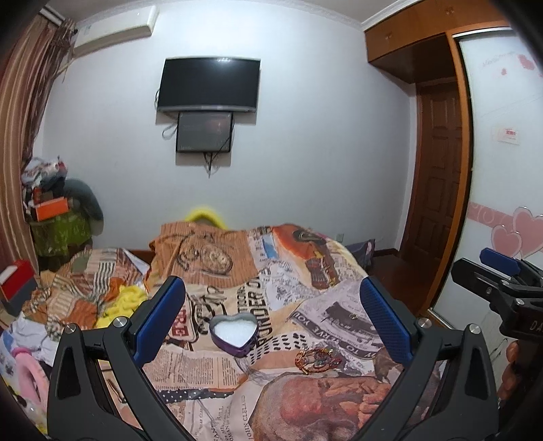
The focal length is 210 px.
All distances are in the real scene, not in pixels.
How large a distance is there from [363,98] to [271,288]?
6.215 ft

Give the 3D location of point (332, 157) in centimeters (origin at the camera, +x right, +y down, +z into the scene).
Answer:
(51.6, -52.6, 168.0)

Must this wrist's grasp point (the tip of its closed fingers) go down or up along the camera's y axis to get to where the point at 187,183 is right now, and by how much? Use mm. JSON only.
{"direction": "up", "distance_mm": 297}

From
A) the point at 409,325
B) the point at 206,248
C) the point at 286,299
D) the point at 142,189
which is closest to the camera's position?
the point at 409,325

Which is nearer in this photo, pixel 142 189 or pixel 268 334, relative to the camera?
pixel 268 334

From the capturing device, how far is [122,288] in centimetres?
61.1

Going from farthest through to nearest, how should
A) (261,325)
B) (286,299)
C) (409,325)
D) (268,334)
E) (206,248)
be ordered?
(206,248) → (286,299) → (261,325) → (268,334) → (409,325)

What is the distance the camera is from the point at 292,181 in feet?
5.42

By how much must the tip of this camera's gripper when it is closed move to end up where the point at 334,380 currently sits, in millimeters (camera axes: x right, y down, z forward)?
(91, 202, 95)

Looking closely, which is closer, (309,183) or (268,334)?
(268,334)

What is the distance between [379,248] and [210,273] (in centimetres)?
204.6

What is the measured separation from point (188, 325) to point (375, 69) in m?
2.44

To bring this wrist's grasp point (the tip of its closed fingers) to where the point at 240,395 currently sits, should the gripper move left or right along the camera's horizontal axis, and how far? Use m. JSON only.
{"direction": "left", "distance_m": 0.045}

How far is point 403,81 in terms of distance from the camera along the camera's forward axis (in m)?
1.63

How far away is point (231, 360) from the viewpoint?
1.049 ft

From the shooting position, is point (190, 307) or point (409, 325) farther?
point (190, 307)

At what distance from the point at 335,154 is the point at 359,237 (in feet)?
2.89

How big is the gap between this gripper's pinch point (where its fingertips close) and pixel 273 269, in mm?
534

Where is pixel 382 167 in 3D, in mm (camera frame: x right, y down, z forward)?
(1105, -511, 1839)

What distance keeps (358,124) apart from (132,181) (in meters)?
1.98

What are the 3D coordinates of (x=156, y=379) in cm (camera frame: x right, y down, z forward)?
(-19.7, 27.5, 23.3)

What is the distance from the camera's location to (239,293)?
50.7 cm

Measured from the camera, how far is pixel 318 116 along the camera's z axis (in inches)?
61.01

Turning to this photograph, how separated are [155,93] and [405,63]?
2197 millimetres

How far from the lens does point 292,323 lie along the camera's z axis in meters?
0.38

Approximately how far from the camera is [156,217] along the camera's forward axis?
145.6 cm

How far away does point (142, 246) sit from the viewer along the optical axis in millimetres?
1480
